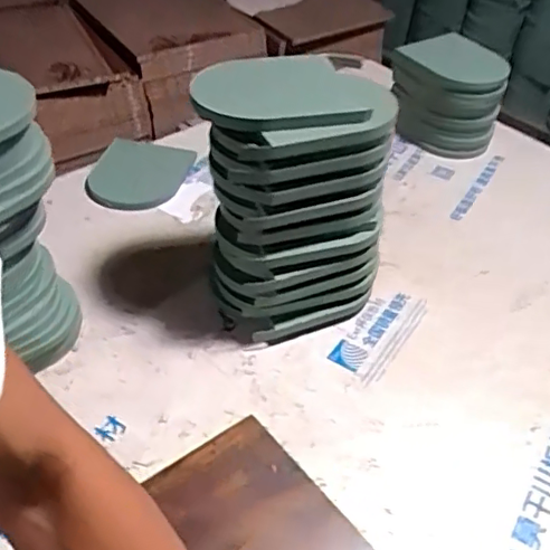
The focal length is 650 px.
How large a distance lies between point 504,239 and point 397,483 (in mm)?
440

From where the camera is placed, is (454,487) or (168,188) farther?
(168,188)

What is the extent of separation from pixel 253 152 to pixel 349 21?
2.720 feet

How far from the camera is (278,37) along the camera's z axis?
1.45m

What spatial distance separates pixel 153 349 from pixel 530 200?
646mm

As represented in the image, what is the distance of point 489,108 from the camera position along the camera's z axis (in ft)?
3.40

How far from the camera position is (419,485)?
2.224 ft

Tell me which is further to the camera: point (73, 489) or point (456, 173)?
point (456, 173)

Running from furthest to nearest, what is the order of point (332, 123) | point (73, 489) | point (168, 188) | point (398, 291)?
point (168, 188) → point (398, 291) → point (332, 123) → point (73, 489)

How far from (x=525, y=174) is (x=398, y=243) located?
29.4 centimetres

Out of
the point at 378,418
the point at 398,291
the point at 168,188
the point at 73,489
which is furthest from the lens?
the point at 168,188

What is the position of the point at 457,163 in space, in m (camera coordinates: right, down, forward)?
(0.303, -0.184, 1.077)

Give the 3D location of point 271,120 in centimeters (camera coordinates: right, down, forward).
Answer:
(-0.4, -15.5, 64.9)

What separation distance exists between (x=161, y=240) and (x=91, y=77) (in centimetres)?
56.9

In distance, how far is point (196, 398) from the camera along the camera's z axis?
74.2cm

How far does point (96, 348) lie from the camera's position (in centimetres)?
78.7

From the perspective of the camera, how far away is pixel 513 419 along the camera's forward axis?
735 mm

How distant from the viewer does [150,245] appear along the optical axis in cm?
93.3

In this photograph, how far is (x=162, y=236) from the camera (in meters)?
0.94

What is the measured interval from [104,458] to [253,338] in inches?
16.31

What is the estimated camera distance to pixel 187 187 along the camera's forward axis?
104.5cm

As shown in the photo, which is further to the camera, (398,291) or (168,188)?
(168,188)

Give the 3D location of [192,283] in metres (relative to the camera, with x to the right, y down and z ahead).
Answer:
(-0.109, 0.011, 0.861)
